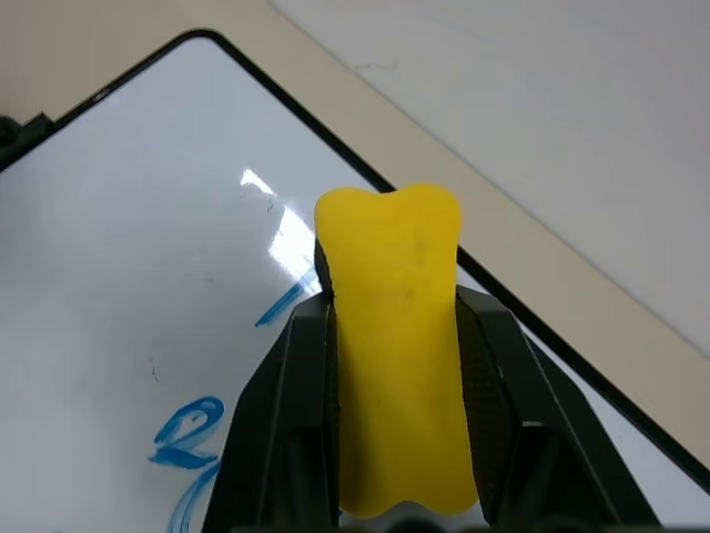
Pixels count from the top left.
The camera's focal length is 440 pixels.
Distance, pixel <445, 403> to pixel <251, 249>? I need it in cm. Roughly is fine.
8 centimetres
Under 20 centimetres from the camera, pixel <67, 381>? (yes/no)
yes
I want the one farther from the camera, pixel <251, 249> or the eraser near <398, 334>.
pixel <251, 249>
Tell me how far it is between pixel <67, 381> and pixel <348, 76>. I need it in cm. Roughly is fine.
14 centimetres
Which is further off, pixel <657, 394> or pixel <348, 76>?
pixel <348, 76>
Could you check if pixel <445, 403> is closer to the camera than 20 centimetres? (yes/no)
yes
